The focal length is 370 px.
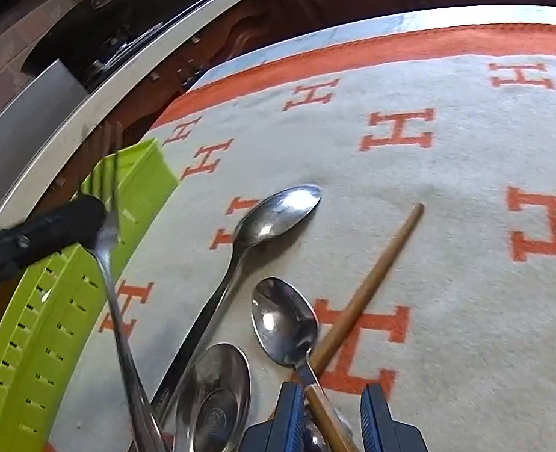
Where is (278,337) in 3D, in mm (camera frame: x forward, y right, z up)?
(158, 0, -49)

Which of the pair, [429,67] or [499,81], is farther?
[429,67]

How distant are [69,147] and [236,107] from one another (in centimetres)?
24.3

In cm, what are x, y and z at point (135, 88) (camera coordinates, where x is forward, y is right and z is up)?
(53.7, -23.1, 22.9)

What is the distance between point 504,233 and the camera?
14.1 cm

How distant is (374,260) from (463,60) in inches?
8.09

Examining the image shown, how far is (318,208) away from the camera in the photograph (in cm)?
20.9

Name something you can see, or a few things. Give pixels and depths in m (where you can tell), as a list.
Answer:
- fork (127, 350)
- wooden chopstick (362, 302): 0.153 m
- green tray (55, 314): 0.229 m

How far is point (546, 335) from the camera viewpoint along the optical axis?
0.104m

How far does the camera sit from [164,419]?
163 millimetres

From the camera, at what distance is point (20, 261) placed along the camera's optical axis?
119mm

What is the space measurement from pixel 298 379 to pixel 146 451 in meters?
0.075

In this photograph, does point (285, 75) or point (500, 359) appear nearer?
point (500, 359)

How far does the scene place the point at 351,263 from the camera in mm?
171

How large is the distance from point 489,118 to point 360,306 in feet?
0.477

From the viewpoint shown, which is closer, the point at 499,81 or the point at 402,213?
the point at 402,213

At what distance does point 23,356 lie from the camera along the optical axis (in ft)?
0.668

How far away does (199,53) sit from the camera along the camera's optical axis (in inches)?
25.54
